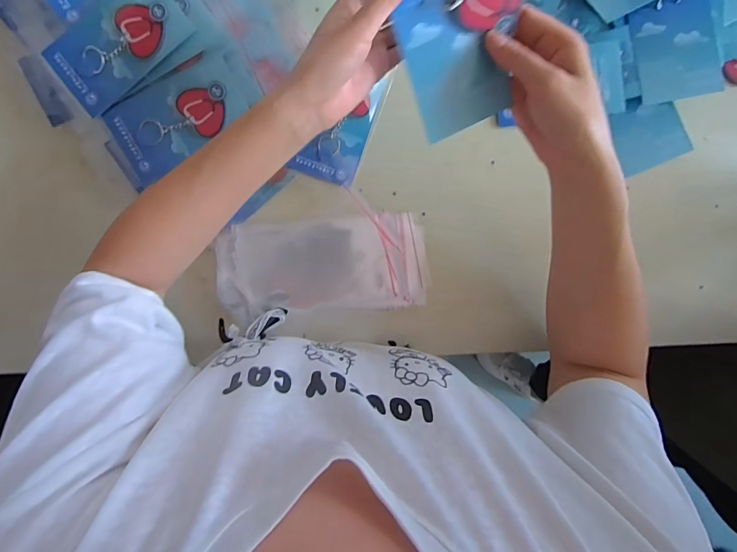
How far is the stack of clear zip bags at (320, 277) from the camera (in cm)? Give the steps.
Edge pixels: (216, 279), (425, 259)
Physical size ~ 23.6 cm
Size in the image = sqrt((425 - 216)**2 + (279 - 259)**2) = 210 px
Focal length ~ 370 px
Depth = focal length * physical size / size in the image = 370 * 23.6 / 210 = 41.6 cm
